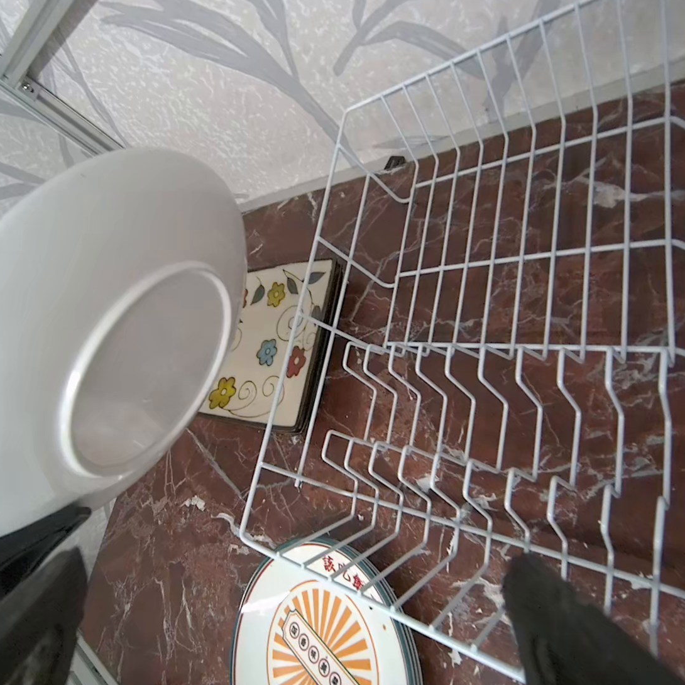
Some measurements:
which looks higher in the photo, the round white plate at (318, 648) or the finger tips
The finger tips.
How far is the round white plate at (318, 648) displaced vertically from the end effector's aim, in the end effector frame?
Down by 335 mm.
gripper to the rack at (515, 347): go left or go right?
Right.
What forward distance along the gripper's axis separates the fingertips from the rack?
258 mm.
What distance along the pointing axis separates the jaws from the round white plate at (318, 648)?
163 mm.
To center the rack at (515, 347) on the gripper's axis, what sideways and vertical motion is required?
Right by 201 mm, down by 92 mm.
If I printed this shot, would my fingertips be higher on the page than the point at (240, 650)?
Yes.
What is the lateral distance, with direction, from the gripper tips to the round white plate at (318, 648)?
Right by 31 mm.
